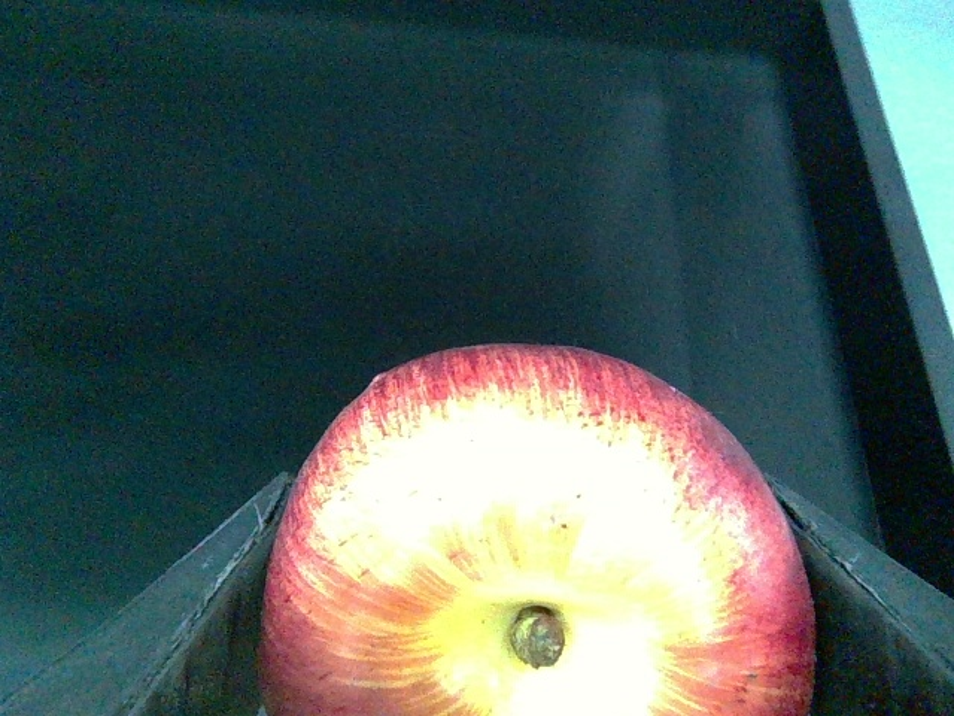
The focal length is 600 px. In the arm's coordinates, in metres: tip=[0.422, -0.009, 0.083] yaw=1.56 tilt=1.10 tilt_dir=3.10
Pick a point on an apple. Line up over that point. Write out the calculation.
Apple: pixel (537, 583)
Where the gripper would land: (523, 498)
Gap right in the picture ≈ -0.003 m
Gap up in the picture ≈ -0.019 m
Picture right, in the arm's axes = (cos(yaw), sin(yaw)) = (cos(1.56), sin(1.56)) = (0.011, 1.000)
Picture up, in the arm's axes = (-sin(yaw), cos(yaw)) = (-1.000, 0.011)
Move = gap right × picture right + gap up × picture up = -0.003 × (0.011, 1.000) + (-0.019) × (-1.000, 0.011) = (0.019, -0.003) m
New position = tip + move = (0.422, -0.009) + (0.019, -0.003) = (0.441, -0.012) m
Length of the move = √(0.019² + (-0.003)²) = 0.019 m
Lined up to begin with (within 0.02 m)? 0.019 < 0.02, so yes
